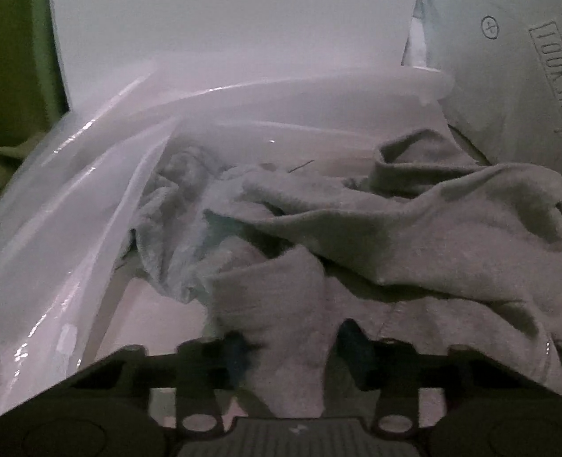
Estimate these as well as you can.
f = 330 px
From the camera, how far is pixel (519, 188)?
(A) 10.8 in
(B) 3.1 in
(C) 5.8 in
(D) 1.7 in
(C) 5.8 in
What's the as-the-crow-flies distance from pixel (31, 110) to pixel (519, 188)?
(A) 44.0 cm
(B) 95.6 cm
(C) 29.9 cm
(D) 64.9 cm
(C) 29.9 cm
